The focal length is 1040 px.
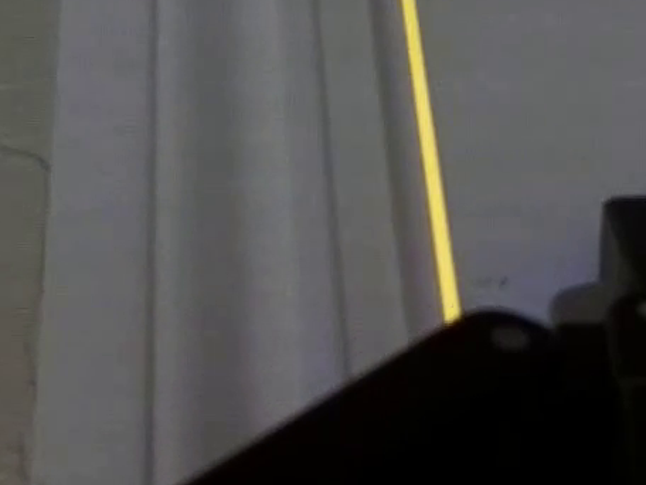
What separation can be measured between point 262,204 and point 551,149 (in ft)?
0.197

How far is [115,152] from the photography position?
22.8 cm

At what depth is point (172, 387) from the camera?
203mm

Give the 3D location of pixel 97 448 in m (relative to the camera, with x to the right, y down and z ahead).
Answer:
(-0.041, 0.038, 0.203)

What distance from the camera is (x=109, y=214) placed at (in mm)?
222

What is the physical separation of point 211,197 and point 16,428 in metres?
0.061

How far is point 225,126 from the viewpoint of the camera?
0.741ft

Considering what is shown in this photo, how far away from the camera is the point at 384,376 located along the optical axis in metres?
0.113

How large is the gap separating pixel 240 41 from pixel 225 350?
0.233 feet

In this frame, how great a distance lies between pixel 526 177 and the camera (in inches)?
7.93

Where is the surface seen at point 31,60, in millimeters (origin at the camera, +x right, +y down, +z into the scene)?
(-69, -44, 262)

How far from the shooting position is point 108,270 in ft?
0.713

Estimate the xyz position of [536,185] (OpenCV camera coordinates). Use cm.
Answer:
(4.2, -1.1, 20.0)

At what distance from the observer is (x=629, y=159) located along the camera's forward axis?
19.8cm

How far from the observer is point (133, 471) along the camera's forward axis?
0.651 feet
